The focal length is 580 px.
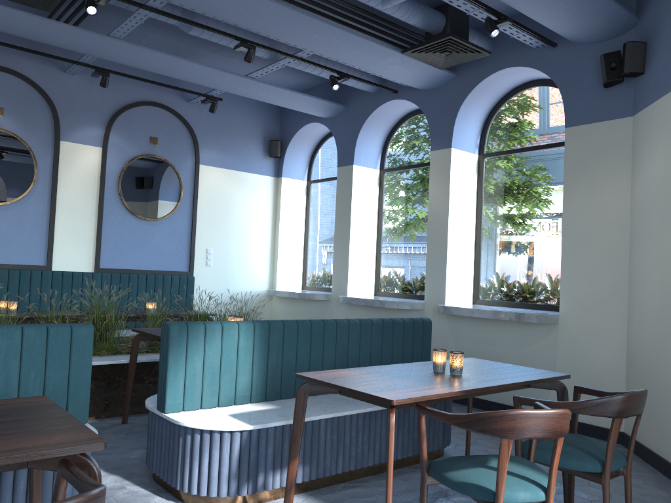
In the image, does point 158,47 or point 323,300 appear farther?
point 323,300

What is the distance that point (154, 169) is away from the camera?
7.55 metres

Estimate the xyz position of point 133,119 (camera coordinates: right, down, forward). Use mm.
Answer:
(-2567, -1677, 7380)

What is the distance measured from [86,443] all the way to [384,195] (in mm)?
6347

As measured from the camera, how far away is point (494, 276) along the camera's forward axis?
6314mm

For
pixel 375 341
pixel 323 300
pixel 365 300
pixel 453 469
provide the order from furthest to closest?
pixel 323 300 → pixel 365 300 → pixel 375 341 → pixel 453 469

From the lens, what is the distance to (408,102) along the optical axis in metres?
6.99

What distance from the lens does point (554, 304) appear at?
5.76 m

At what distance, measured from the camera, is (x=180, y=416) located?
317cm

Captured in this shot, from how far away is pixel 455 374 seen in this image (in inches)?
122

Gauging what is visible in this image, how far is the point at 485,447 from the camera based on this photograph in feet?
14.5

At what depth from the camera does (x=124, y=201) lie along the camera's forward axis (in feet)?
23.9

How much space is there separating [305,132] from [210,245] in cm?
216

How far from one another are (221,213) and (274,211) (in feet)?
2.94

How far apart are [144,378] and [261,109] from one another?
16.0 ft

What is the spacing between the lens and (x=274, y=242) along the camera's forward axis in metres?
8.74

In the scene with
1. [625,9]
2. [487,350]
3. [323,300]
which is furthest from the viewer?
[323,300]

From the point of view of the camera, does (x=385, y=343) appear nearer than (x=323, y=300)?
Yes

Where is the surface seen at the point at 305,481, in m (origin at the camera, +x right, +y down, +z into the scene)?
(-0.18, 1.33, 3.35)

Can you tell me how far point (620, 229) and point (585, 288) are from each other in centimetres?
58

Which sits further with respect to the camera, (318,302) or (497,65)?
(318,302)

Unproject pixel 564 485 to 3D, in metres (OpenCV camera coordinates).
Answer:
(1.29, 1.32, 3.28)

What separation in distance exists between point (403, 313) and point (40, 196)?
4391mm
